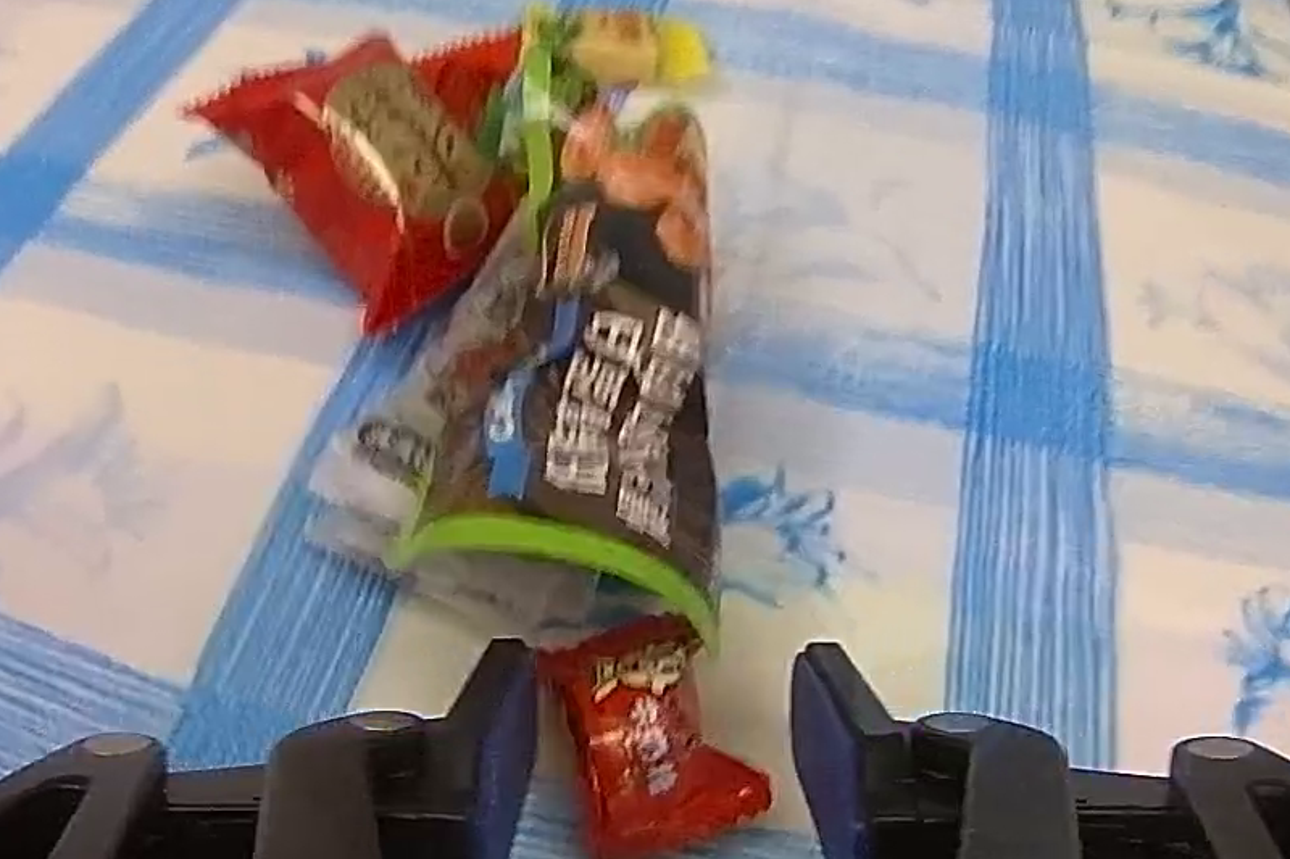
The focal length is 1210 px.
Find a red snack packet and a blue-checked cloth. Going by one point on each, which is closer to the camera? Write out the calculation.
Red snack packet: pixel (661, 790), depth ≈ 15.6 cm
Blue-checked cloth: pixel (1090, 405), depth ≈ 23.1 cm
Depths: 15.6 < 23.1
Answer: red snack packet
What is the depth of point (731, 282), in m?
0.248
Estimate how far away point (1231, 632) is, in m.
0.194
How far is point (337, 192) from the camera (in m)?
0.225
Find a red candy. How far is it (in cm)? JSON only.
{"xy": [365, 142], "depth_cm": 22.1}
